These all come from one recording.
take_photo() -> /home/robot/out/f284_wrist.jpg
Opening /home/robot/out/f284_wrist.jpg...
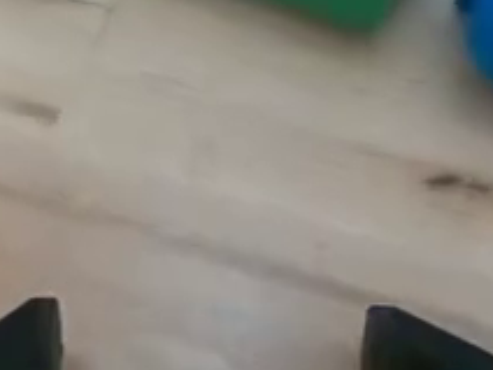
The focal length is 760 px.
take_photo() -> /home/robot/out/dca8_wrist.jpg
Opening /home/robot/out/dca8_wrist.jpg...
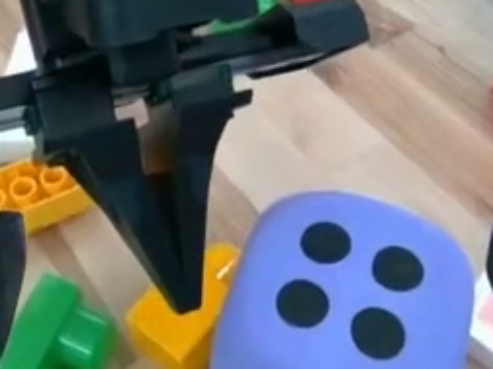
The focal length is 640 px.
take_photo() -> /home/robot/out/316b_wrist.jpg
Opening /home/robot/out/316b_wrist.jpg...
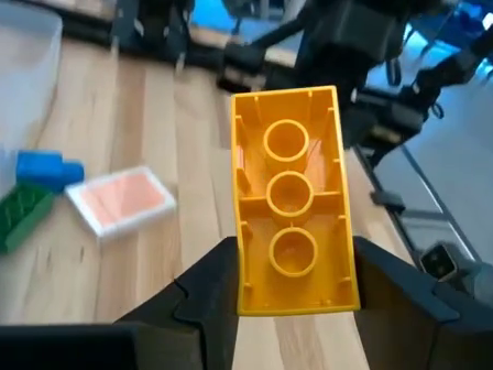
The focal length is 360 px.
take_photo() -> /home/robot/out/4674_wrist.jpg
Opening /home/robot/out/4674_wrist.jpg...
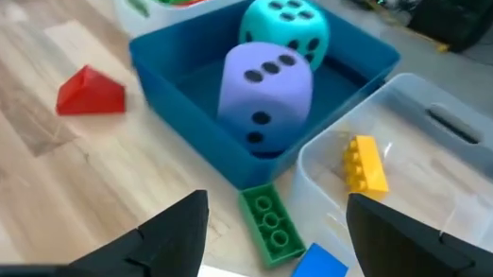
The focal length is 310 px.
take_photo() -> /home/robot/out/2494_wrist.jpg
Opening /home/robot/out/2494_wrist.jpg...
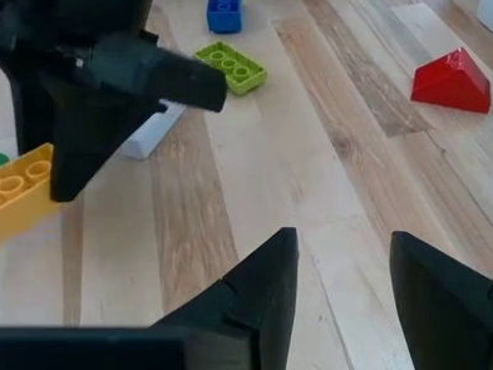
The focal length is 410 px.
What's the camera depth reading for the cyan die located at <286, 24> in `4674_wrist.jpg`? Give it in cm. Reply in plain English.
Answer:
The cyan die located at <286, 24> in `4674_wrist.jpg` lies at roughly 33.1 cm from the camera.
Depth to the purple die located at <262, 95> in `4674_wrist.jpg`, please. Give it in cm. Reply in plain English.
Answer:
The purple die located at <262, 95> in `4674_wrist.jpg` lies at roughly 25.7 cm from the camera.
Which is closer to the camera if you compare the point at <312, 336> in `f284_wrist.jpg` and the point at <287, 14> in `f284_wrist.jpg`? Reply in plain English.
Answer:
Comparing the point at <312, 336> in `f284_wrist.jpg` with the point at <287, 14> in `f284_wrist.jpg`, the nearer to the camera is the point at <312, 336> in `f284_wrist.jpg`.
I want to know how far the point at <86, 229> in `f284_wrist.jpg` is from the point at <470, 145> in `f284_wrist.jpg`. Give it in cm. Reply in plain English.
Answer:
The estimated distance from the point at <470, 145> in `f284_wrist.jpg` to the point at <86, 229> in `f284_wrist.jpg` is 6.8 cm.
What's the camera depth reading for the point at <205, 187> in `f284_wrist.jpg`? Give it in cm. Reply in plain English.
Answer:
The camera is separated from the point at <205, 187> in `f284_wrist.jpg` by 13.2 cm.
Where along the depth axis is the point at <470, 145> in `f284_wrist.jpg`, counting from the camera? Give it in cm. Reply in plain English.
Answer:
The point at <470, 145> in `f284_wrist.jpg` appears at a camera distance of 13.8 cm.
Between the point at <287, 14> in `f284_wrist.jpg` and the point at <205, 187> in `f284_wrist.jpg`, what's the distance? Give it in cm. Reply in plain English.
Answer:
The direct distance between the point at <287, 14> in `f284_wrist.jpg` and the point at <205, 187> in `f284_wrist.jpg` works out to 4.1 cm.
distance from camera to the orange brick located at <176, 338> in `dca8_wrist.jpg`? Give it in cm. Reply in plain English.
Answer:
The image puts the orange brick located at <176, 338> in `dca8_wrist.jpg` at a depth of 26.2 cm.
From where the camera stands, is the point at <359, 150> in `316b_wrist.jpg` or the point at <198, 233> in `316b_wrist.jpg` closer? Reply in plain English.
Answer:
Out of the point at <359, 150> in `316b_wrist.jpg` and the point at <198, 233> in `316b_wrist.jpg`, closest to the camera is the point at <198, 233> in `316b_wrist.jpg`.
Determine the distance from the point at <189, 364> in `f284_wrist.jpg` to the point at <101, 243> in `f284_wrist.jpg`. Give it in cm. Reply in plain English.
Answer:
The actual distance between the point at <189, 364> in `f284_wrist.jpg` and the point at <101, 243> in `f284_wrist.jpg` is close to 2.6 cm.
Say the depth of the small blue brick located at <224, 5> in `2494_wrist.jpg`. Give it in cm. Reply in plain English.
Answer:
By my estimate, the small blue brick located at <224, 5> in `2494_wrist.jpg` is 40.0 cm from the camera.
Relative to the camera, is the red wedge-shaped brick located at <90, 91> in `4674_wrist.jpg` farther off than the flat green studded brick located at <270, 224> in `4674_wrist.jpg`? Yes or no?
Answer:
yes
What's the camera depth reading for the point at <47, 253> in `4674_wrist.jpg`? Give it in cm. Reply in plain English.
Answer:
Seen from the camera, the point at <47, 253> in `4674_wrist.jpg` lies at a depth of 22.5 cm.
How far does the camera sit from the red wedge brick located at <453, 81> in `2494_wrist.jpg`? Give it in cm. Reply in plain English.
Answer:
The red wedge brick located at <453, 81> in `2494_wrist.jpg` has a depth from the camera of 30.3 cm.
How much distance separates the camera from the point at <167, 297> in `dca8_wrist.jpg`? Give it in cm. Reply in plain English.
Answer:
The distance between the lens and the point at <167, 297> in `dca8_wrist.jpg` is 23.0 cm.
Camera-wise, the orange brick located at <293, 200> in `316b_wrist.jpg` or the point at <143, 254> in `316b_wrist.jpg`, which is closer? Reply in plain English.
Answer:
Of the orange brick located at <293, 200> in `316b_wrist.jpg` and the point at <143, 254> in `316b_wrist.jpg`, nearest the camera position is the orange brick located at <293, 200> in `316b_wrist.jpg`.
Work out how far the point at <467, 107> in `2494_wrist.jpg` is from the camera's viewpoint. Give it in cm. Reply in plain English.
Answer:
From the lens, the point at <467, 107> in `2494_wrist.jpg` is about 31.3 cm away.
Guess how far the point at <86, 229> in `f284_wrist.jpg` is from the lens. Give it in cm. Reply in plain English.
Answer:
The point at <86, 229> in `f284_wrist.jpg` appears at a camera distance of 12.7 cm.
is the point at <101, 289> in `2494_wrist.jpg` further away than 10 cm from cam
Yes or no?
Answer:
yes
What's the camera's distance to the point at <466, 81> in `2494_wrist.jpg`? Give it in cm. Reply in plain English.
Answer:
The scene depth at the point at <466, 81> in `2494_wrist.jpg` is 29.9 cm.
